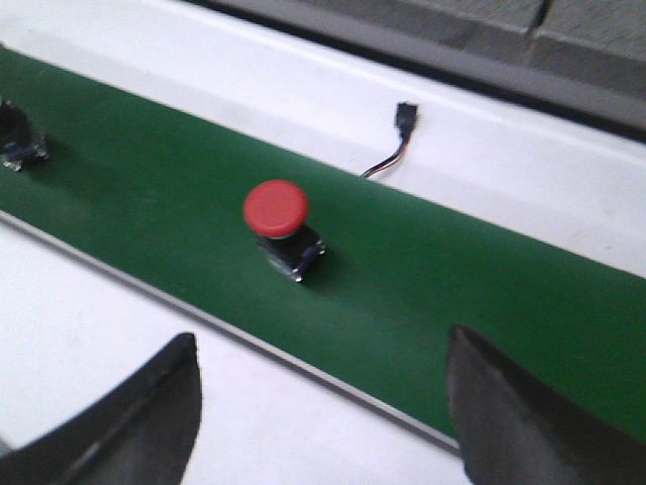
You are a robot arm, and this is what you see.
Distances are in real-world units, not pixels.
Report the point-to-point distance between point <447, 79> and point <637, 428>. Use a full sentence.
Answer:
Taking depth into account, point <447, 79> and point <637, 428> are 34.8 cm apart.
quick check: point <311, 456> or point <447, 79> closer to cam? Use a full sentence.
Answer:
Looking at point <311, 456> and point <447, 79>, the camera sits closer to point <311, 456>.
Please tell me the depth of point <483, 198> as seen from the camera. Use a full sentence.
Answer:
Relative to the camera, point <483, 198> sits at a depth of 43.5 cm.
